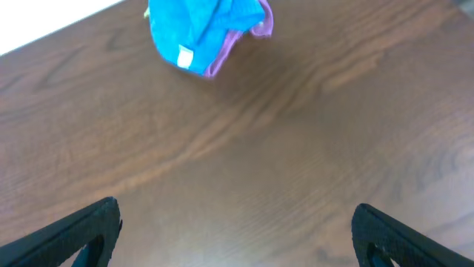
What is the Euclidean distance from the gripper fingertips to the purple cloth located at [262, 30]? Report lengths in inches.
14.5 inches
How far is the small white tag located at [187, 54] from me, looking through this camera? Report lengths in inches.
14.1 inches
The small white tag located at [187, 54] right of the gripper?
nope
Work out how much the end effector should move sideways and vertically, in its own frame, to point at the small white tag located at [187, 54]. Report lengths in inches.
left by 2.9 inches, up by 1.1 inches
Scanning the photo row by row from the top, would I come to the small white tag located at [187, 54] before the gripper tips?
yep
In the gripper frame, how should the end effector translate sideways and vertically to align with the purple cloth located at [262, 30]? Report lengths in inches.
right by 1.7 inches, up by 2.4 inches
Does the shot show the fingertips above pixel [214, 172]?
nope
